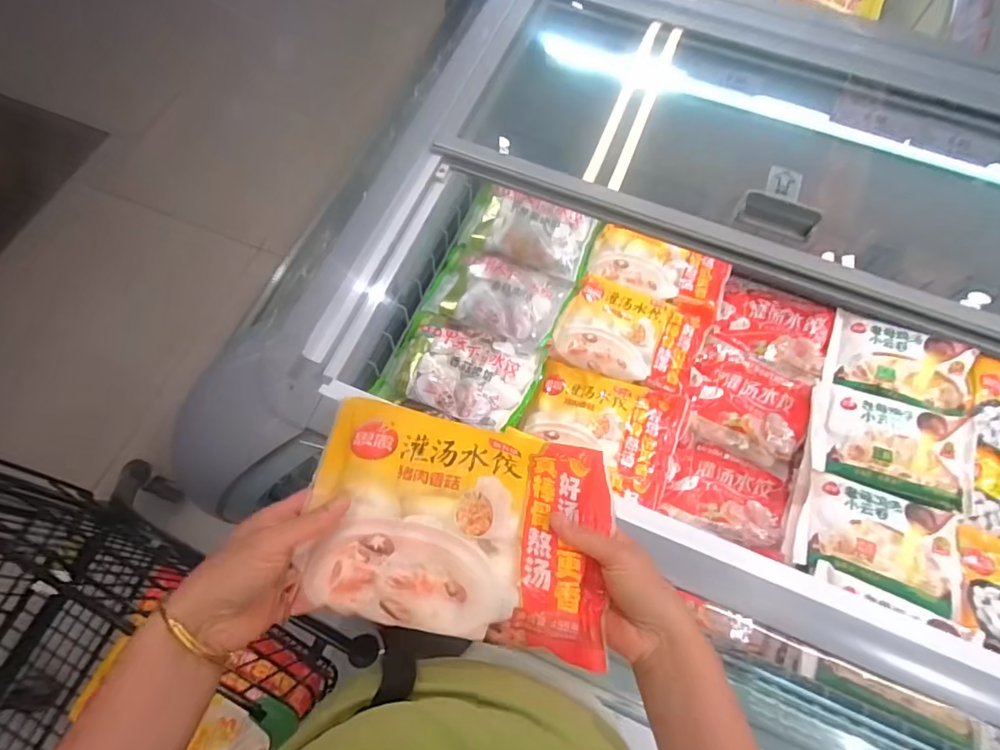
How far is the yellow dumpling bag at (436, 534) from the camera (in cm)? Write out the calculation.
Edges: (312, 505), (599, 570)
True size ≈ 23.5 cm
Apparent size = √((599 − 312)² + (570 − 505)²) = 294 px
Focal length ≈ 520 px
Depth = focal length × true size / apparent size = 520 × 23.5 / 294 = 41.6 cm
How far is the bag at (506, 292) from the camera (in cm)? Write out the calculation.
Edges: (434, 278), (555, 321)
True size ≈ 21.8 cm
Apparent size = √((555 − 434)² + (321 − 278)²) = 128 px
Depth = focal length × true size / apparent size = 520 × 21.8 / 128 = 88.6 cm
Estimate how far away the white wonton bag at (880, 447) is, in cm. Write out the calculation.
Edges: (810, 424), (972, 468)
True size ≈ 26.8 cm
Apparent size = √((972 − 810)² + (468 − 424)²) = 168 px
Depth = focal length × true size / apparent size = 520 × 26.8 / 168 = 83.0 cm
